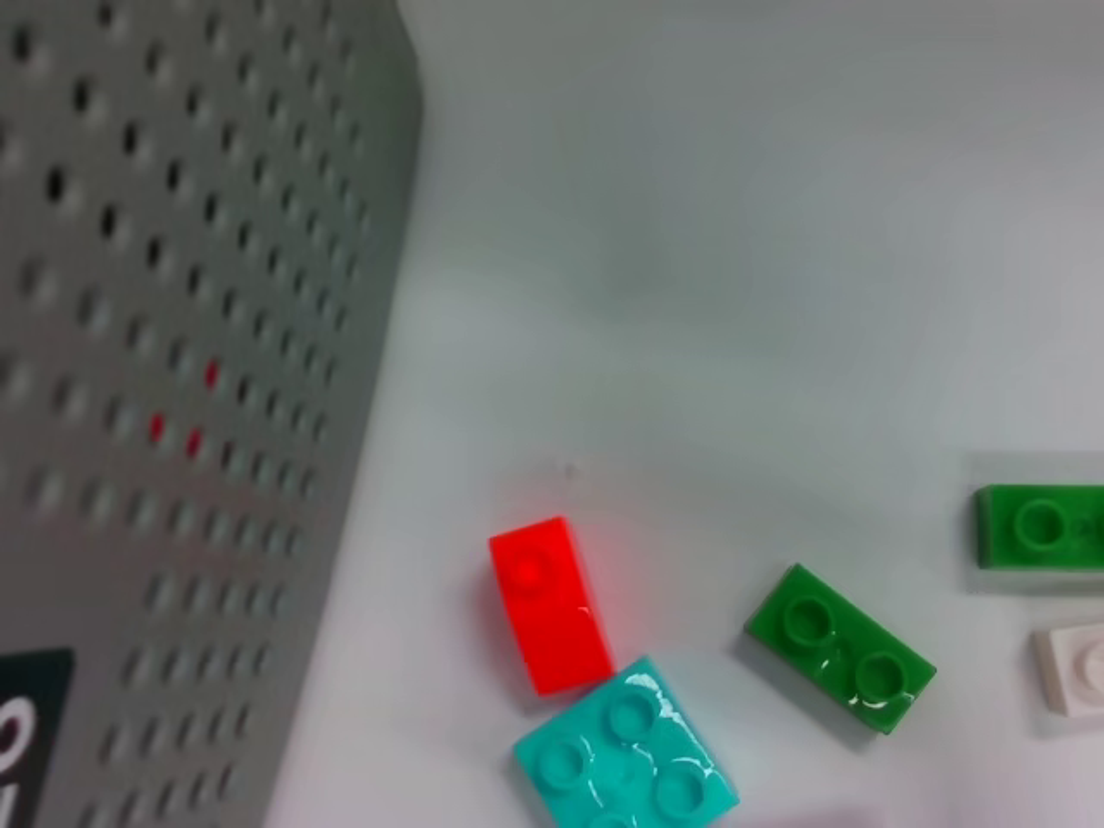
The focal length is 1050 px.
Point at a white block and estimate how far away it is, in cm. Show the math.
Pixel: (1072, 654)
Endpoints: (1069, 628), (1069, 716)
Apparent size = 716 - 628 = 88 px
Real size ≈ 1.5 cm
Distance = focal length * real size / apparent size = 1050 * 1.5 / 88 = 17.9 cm
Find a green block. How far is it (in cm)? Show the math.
Pixel: (806, 621)
Endpoints: (815, 683), (866, 616)
Apparent size = sqrt((866 - 815)^2 + (683 - 616)^2) = 84 px
Real size ≈ 1.6 cm
Distance = focal length * real size / apparent size = 1050 * 1.6 / 84 = 20.0 cm
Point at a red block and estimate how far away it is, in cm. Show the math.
Pixel: (539, 568)
Endpoints: (526, 528), (575, 686)
Apparent size = sqrt((575 - 526)^2 + (686 - 528)^2) = 165 px
Real size ≈ 3.1 cm
Distance = focal length * real size / apparent size = 1050 * 3.1 / 165 = 19.7 cm
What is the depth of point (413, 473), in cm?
22.1
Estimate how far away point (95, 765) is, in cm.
13.5
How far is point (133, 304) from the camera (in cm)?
12.6
